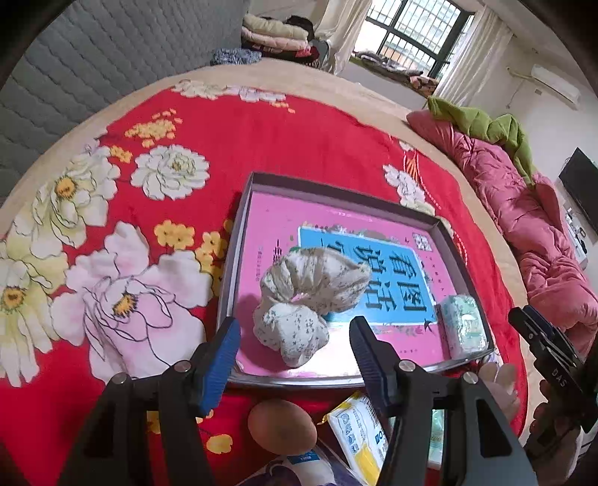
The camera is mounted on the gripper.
Q1. Judge whether the white-yellow packet at 359,430 lies more than 0.22 m away from the camera. Answer yes or no.
A1. No.

Q2. Which is at a greater distance from the camera, the shallow grey-rimmed tray at 233,262 or pixel 226,374? Reply in plain English.
A2. For the shallow grey-rimmed tray at 233,262 versus pixel 226,374, the deeper object is the shallow grey-rimmed tray at 233,262.

Q3. How far away from the viewer does pixel 452,107 sit? Reply in plain English.
A3. From the look of it, pixel 452,107 is 0.651 m from the camera.

Q4. Estimate the camera's range to pixel 388,146. Reply in plain English.
A4. The scene depth at pixel 388,146 is 0.481 m.

Q5. Please compare pixel 420,191 and pixel 325,234 and say which is nearer to the camera. Reply in plain English.
A5. Of pixel 325,234 and pixel 420,191, the one nearer the lens is pixel 325,234.

Q6. What's the camera depth reading for pixel 221,356? Reply in plain English.
A6. Pixel 221,356 sits 0.086 m from the camera.

